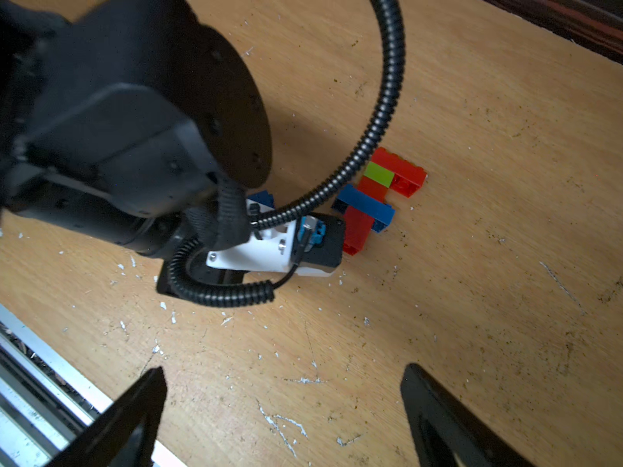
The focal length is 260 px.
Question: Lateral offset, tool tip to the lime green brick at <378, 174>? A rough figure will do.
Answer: Right by 11 centimetres

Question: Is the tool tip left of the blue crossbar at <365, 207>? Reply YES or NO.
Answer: YES

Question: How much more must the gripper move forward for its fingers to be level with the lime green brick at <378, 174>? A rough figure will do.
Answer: 23 centimetres

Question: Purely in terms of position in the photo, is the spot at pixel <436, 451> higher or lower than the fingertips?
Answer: Lower

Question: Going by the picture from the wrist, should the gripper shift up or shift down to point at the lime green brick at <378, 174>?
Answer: Up

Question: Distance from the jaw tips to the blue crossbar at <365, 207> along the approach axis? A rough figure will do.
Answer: 20 centimetres

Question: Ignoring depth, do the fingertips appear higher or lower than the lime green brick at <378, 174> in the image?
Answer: Lower

